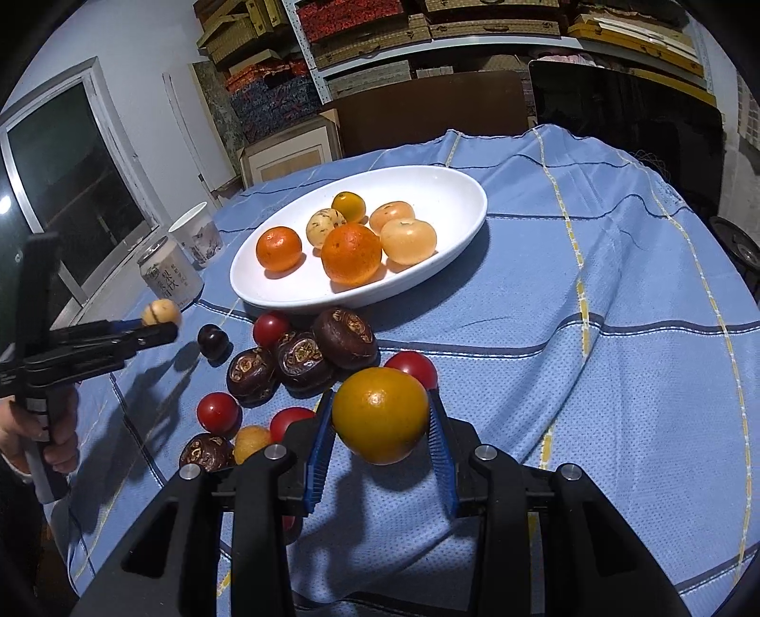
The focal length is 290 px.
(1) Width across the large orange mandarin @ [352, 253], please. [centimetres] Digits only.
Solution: 4.5
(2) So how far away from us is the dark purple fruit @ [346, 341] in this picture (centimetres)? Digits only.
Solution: 16.4
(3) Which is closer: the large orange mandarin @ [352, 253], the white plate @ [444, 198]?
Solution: large orange mandarin
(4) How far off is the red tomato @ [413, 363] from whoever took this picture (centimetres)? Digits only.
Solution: 14.4
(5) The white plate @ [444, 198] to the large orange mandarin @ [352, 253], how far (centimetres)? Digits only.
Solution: 14.8
